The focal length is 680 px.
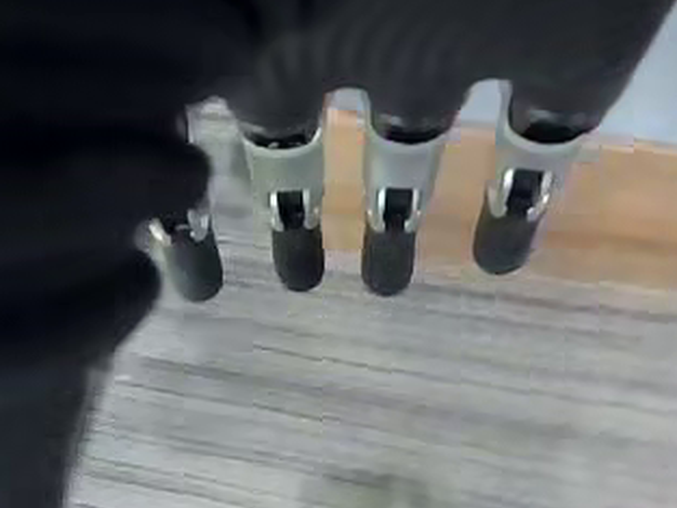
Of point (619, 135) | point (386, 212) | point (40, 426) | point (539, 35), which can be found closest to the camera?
point (40, 426)

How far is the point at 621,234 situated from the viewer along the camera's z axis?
57.3 cm

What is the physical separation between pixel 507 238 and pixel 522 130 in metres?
0.04

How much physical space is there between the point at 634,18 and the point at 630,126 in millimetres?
462

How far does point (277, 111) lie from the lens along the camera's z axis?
115mm

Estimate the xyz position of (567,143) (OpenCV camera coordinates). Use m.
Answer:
(0.043, -0.020, 0.138)

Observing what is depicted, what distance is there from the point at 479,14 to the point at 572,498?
1.738 ft

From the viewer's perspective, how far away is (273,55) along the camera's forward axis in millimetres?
87

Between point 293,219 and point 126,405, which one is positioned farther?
point 126,405

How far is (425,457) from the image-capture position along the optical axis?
0.57 meters

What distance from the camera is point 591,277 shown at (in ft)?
2.08

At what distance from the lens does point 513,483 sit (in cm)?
55.0

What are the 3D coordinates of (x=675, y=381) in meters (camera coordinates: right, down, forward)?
(0.277, 0.107, 0.575)

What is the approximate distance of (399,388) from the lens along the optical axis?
0.61 m

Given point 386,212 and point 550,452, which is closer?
point 386,212

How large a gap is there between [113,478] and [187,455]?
2.92 inches

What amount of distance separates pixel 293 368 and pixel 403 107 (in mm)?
535

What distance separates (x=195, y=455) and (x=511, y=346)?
30.2 cm

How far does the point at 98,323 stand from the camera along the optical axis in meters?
0.07

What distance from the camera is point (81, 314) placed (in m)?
0.07

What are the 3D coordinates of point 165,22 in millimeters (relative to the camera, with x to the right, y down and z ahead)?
(-15, -20, 64)

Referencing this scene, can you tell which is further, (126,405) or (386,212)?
(126,405)

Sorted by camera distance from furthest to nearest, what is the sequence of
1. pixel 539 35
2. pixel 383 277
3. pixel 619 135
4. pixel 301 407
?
pixel 301 407, pixel 619 135, pixel 383 277, pixel 539 35
